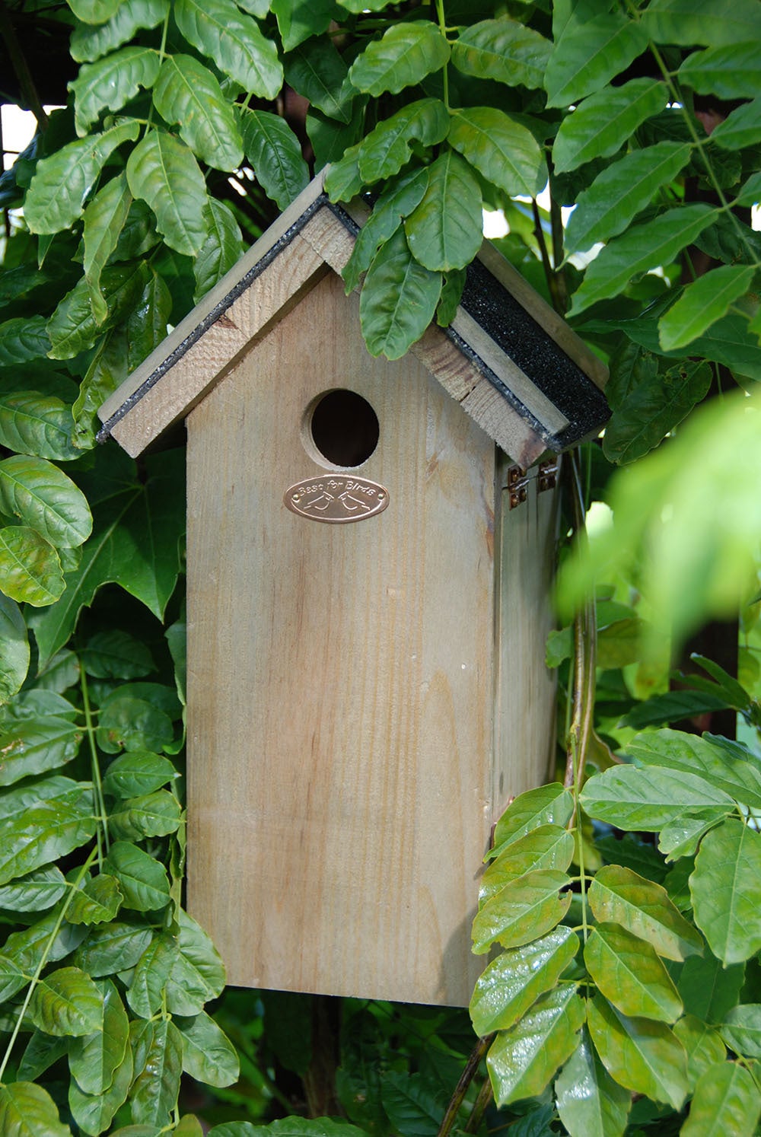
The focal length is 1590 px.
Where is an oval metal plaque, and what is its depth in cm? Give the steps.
Location: (335, 498)
Edges: (283, 498), (386, 498)
Apparent size = 386 − 283 = 103 px
Actual size ≈ 3.8 cm
Distance = focal length × actual size ÷ apparent size = 1590 × 3.8 ÷ 103 = 58.7 cm
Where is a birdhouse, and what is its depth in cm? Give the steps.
Location: (362, 606)
Edges: (351, 993), (356, 214)
Apparent size = √((356 − 351)² + (993 − 214)²) = 779 px
Actual size ≈ 29.1 cm
Distance = focal length × actual size ÷ apparent size = 1590 × 29.1 ÷ 779 = 59.4 cm
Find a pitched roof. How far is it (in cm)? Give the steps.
Location: (461, 356)
Edges: (177, 326), (604, 366)
Apparent size = √((604 − 177)² + (366 − 326)²) = 429 px
Actual size ≈ 15.6 cm
Distance = focal length × actual size ÷ apparent size = 1590 × 15.6 ÷ 429 = 57.8 cm
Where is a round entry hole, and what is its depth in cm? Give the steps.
Location: (344, 428)
Edges: (333, 391), (355, 465)
Apparent size = √((355 − 333)² + (465 − 391)²) = 77 px
Actual size ≈ 3.6 cm
Distance = focal length × actual size ÷ apparent size = 1590 × 3.6 ÷ 77 = 74.3 cm
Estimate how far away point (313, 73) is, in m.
0.610
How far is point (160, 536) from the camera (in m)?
0.661
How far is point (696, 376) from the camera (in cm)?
59.1
